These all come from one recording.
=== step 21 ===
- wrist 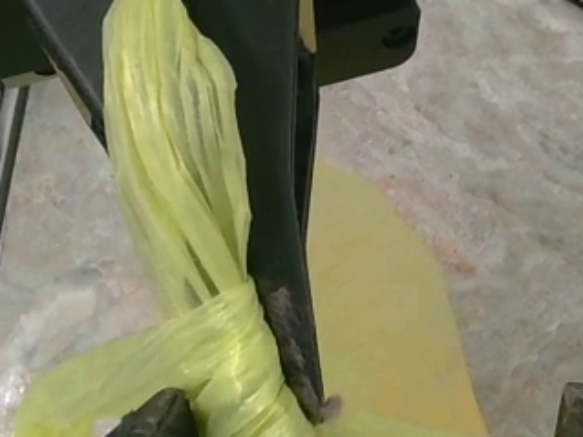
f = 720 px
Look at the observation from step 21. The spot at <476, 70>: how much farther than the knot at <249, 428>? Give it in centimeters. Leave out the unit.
43.8
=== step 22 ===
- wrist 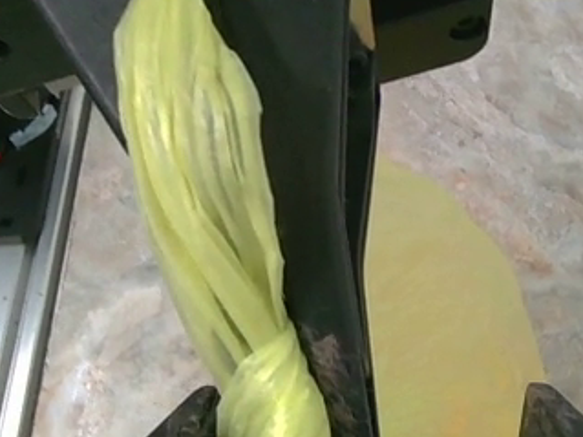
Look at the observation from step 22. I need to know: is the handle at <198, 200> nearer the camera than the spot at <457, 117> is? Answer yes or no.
Yes
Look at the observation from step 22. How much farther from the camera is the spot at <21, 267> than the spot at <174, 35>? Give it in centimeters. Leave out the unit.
36.7
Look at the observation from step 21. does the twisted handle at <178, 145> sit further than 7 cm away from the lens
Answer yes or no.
Yes
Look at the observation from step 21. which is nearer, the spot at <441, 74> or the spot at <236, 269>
spot at <236, 269>
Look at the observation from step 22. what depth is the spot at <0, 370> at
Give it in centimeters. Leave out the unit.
40.8
